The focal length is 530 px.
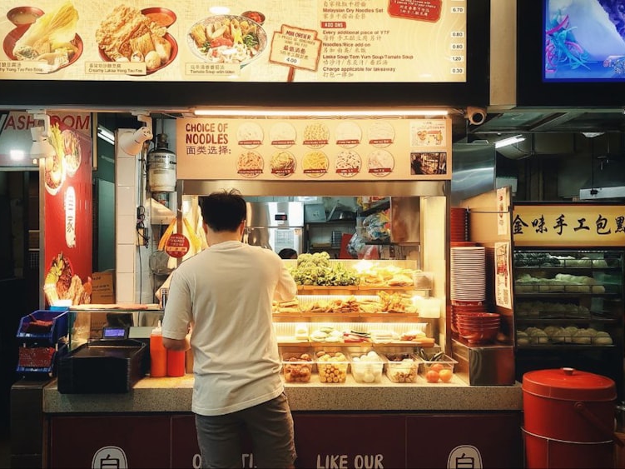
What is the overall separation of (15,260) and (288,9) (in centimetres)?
610

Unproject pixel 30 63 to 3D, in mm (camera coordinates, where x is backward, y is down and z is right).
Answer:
(-3636, -1209, -1999)

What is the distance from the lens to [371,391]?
384 centimetres

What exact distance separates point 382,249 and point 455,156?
1263 mm

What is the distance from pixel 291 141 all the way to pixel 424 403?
2264 mm

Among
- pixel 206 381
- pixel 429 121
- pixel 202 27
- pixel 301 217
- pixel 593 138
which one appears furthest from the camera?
pixel 593 138

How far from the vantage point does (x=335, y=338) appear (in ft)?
14.1

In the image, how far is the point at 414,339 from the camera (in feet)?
14.2

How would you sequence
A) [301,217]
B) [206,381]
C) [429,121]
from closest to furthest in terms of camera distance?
1. [206,381]
2. [429,121]
3. [301,217]

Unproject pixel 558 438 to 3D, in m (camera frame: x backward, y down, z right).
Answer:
(-3.59, 1.36, 1.64)

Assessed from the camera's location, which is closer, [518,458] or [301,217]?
[518,458]

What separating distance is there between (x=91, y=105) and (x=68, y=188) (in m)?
0.90

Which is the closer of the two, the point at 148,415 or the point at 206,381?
the point at 206,381

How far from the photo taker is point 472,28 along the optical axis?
3814 mm

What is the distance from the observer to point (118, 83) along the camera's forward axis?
3.64 m

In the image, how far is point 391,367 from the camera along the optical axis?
13.2 ft

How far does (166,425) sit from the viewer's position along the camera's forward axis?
12.2 ft

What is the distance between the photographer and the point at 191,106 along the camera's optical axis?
12.1 ft

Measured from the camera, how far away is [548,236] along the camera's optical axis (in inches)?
197

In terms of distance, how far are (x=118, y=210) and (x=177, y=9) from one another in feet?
9.34

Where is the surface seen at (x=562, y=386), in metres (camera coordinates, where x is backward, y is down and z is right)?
(-3.60, 1.02, 1.67)

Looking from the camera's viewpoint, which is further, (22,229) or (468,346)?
(22,229)

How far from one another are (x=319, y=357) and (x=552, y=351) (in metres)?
3.15
